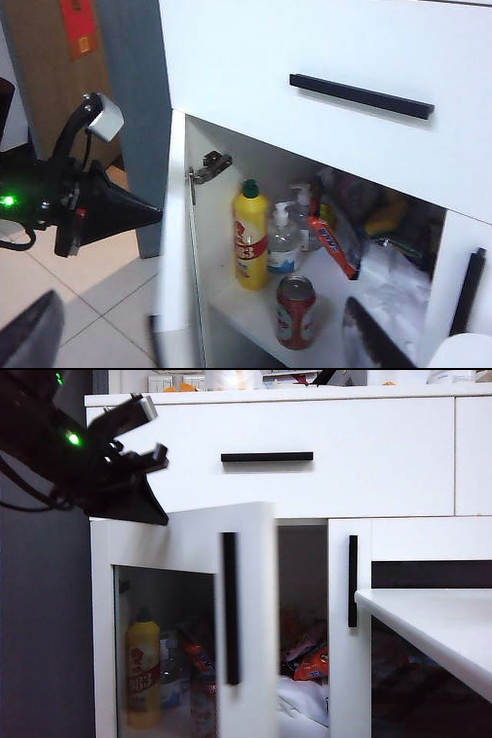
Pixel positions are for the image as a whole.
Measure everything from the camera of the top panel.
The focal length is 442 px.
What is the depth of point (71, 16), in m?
1.776
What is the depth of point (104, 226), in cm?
39.8
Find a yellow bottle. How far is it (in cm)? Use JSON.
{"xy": [251, 236], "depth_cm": 80.4}
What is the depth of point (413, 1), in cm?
36.5
